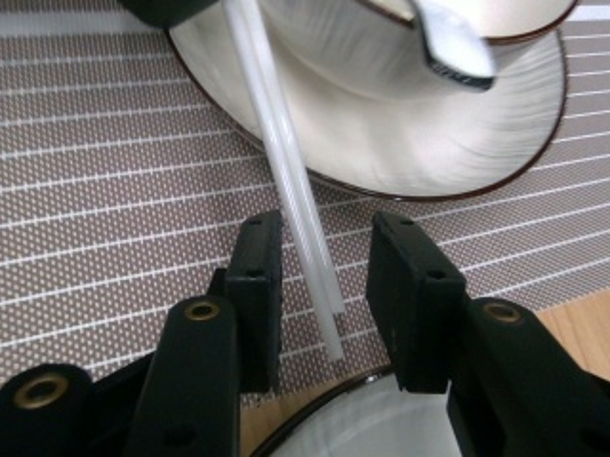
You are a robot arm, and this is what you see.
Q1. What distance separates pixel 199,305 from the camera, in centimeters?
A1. The camera is separated from pixel 199,305 by 7.1 centimeters.

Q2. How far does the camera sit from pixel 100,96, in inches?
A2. The z-distance from the camera to pixel 100,96 is 6.1 inches.

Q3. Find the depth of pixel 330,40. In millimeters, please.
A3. In this image, the depth of pixel 330,40 is roughly 124 millimeters.

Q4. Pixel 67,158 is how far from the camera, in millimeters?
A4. Measured from the camera, pixel 67,158 is 143 millimeters away.

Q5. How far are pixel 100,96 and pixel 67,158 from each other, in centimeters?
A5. Going straight from pixel 100,96 to pixel 67,158 covers 2.9 centimeters.

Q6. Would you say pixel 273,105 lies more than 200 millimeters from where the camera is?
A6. no

